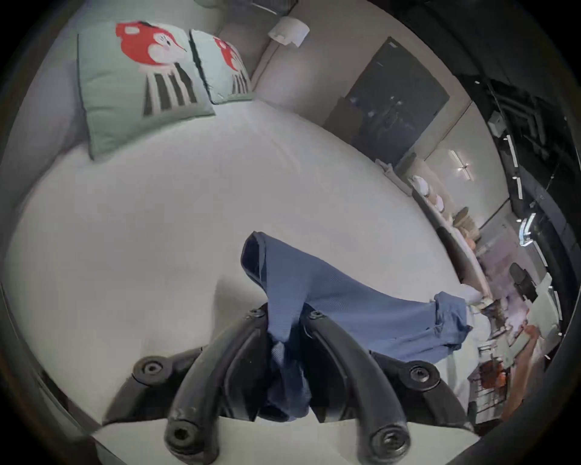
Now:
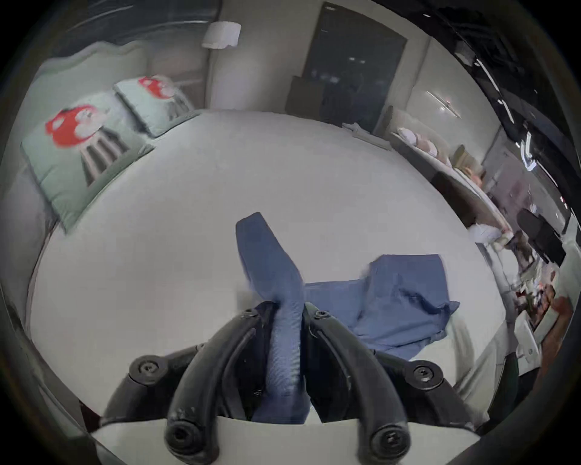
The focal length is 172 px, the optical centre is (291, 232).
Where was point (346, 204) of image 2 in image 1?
[392, 239]
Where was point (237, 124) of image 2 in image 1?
[295, 126]
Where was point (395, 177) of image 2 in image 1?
[416, 225]
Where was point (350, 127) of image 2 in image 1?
[383, 165]
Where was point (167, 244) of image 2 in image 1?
[259, 230]
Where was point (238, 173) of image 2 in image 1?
[314, 180]
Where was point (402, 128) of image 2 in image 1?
[418, 177]
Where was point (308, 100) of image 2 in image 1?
[347, 124]
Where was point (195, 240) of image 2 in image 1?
[292, 236]
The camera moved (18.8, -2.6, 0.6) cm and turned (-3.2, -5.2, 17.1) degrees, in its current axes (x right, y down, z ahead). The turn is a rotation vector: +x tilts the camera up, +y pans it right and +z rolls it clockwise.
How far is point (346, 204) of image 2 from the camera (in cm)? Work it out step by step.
In image 1: (392, 239)
Lens distortion: too large to triangulate
Depth ≈ 41.2 cm
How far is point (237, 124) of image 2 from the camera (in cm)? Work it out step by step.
In image 1: (295, 126)
Lens distortion: too large to triangulate
Depth ≈ 71.5 cm
